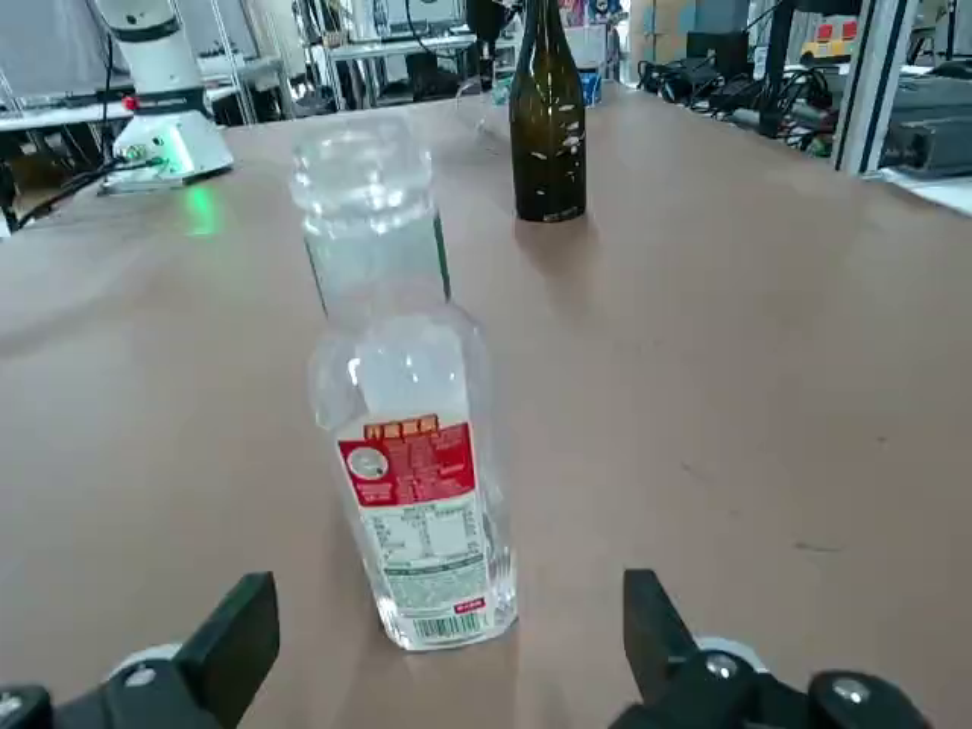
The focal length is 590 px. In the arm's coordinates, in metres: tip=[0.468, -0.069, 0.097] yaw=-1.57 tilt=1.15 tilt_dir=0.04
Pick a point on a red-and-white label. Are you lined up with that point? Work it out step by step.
Red-and-white label: pixel (413, 486)
Where the gripper would land if it went straight down: below the image
Error right in the image: about -0.016 m
Error up in the image: about 0.041 m
Image right, in the arm's axes = (cos(yaw), sin(yaw)) = (cos(-1.57), sin(-1.57)) = (0.001, -1.000)
Image up, in the arm's axes = (-sin(yaw), cos(yaw)) = (1.000, 0.001)
Move = error right * image right + error up * image up = -0.016 * (0.001, -1.000) + 0.041 * (1.000, 0.001) = (0.041, 0.016) m
Goal = tip + move = (0.468, -0.069) + (0.041, 0.016) = (0.509, -0.053) m
Distance to move = sqrt(0.041^2 + 0.016^2) = 0.044 m
Lined up (within 0.02 m)? 0.044 >= 0.02, so no
